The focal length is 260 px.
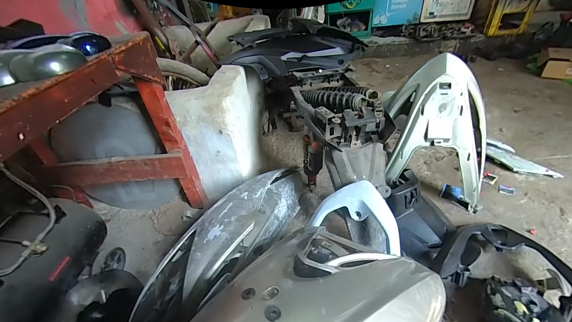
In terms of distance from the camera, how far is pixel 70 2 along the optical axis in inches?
44.66

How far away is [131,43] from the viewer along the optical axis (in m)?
0.60

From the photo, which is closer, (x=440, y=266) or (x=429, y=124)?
(x=440, y=266)

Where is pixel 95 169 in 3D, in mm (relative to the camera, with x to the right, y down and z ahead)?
(-640, 27, 876)

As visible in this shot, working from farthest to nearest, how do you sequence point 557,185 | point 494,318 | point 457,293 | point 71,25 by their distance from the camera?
point 71,25
point 557,185
point 457,293
point 494,318

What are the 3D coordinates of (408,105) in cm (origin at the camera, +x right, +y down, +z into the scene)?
(40.8, -18.6, 87.2)

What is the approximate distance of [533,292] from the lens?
0.63 metres

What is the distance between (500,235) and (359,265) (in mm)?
612

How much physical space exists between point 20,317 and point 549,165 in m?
1.75

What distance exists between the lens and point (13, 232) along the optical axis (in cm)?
65.7

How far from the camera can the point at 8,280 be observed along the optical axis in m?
0.59

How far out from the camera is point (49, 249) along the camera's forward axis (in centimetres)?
67.8

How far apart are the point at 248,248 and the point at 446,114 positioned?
0.71 m

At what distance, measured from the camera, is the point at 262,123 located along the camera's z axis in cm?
137.1

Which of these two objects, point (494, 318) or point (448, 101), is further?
point (448, 101)

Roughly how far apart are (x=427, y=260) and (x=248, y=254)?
53.8 cm

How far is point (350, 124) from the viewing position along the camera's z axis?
68.4 centimetres

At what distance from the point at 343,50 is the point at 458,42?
1.49 metres

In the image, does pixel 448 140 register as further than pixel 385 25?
No

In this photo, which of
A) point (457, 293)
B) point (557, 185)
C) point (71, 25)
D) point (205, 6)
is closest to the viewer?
point (457, 293)

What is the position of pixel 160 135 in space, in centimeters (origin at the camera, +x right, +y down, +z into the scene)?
(-39.0, -8.0, 81.3)

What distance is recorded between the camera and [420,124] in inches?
32.38

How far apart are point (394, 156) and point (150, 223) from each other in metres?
0.93
